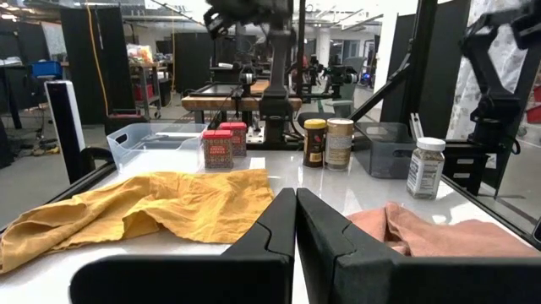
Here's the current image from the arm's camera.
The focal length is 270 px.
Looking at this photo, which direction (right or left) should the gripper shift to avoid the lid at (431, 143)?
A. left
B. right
A
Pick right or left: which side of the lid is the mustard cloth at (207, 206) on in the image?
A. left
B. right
A
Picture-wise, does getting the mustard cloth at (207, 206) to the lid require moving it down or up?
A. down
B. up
B
